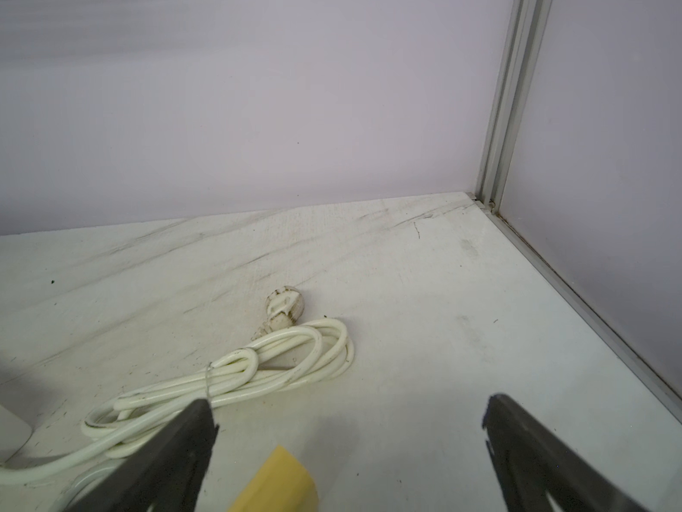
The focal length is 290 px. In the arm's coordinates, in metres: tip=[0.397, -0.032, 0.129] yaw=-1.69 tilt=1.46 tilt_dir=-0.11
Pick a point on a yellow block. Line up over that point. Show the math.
Yellow block: pixel (278, 483)
Spot straight below the gripper: below the picture
Offset right in the picture ≈ -0.038 m
Offset up in the picture ≈ 0.010 m
Picture right, in the arm's axes = (cos(yaw), sin(yaw)) = (cos(-1.69), sin(-1.69)) = (-0.119, -0.993)
Picture up, in the arm's axes = (-sin(yaw), cos(yaw)) = (0.993, -0.119)
Move = offset right × picture right + offset up × picture up = -0.038 × (-0.119, -0.993) + 0.010 × (0.993, -0.119) = (0.014, 0.037) m
Target = tip + move = (0.397, -0.032) + (0.014, 0.037) = (0.411, 0.005) m
Distance to move = √(0.014² + 0.037²) = 0.040 m
Lined up to begin with (within 0.02 m)? 0.040 ≥ 0.02, so no
